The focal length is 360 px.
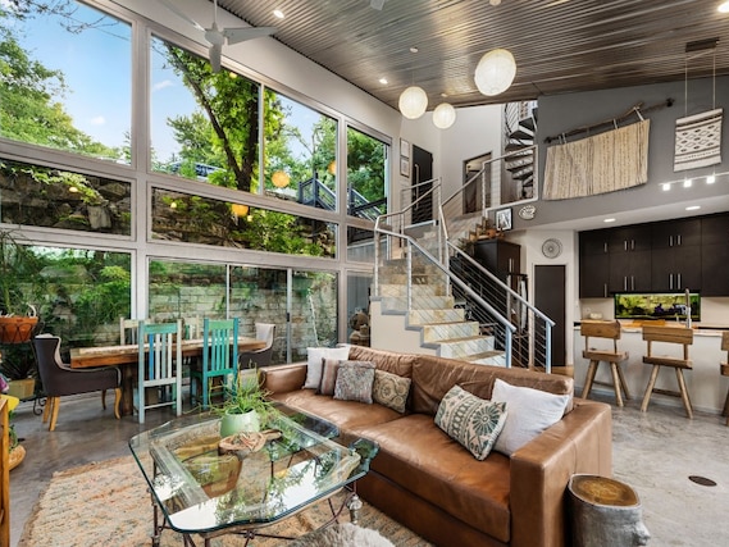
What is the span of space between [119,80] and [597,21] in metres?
5.74

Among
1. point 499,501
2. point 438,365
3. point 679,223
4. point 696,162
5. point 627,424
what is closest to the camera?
point 499,501

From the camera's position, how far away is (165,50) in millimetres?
4760

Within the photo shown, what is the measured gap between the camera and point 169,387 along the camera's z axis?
4.48 m

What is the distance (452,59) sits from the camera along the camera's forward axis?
538 cm

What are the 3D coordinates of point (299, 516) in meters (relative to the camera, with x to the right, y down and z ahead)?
(-0.38, 1.42, 2.08)

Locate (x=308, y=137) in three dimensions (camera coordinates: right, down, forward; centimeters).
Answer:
(-100, -241, 633)

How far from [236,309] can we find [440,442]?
3906 millimetres

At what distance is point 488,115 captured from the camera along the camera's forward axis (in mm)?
8691

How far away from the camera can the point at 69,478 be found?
2.53m

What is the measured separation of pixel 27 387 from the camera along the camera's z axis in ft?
12.6

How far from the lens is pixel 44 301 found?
3912mm

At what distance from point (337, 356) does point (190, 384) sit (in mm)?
2369

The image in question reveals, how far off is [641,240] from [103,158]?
797cm

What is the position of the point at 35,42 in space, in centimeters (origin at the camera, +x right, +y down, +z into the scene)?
(-362, -253, 395)

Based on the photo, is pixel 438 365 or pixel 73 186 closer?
pixel 438 365

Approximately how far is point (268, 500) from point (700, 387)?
16.7ft

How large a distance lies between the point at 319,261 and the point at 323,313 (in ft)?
3.03

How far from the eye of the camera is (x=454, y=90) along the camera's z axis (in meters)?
6.28

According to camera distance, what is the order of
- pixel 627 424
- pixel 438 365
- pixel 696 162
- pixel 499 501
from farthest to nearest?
pixel 696 162
pixel 627 424
pixel 438 365
pixel 499 501

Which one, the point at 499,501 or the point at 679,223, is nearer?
the point at 499,501

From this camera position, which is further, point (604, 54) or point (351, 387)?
point (604, 54)

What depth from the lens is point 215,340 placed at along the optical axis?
3876 millimetres
